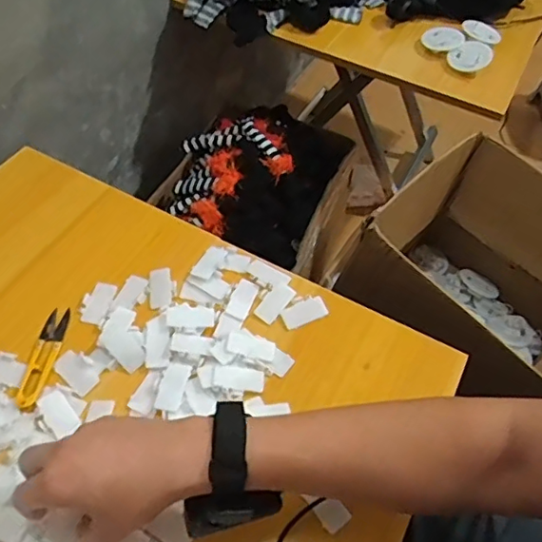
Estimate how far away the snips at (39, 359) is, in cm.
53.8
